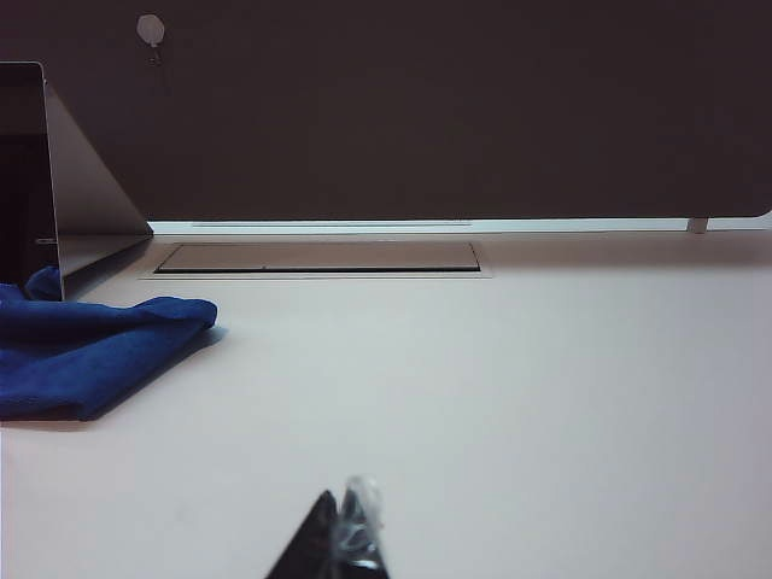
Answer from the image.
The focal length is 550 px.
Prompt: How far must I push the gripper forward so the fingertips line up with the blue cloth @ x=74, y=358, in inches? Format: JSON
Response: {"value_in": 10.2}

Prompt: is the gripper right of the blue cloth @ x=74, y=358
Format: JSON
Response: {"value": true}

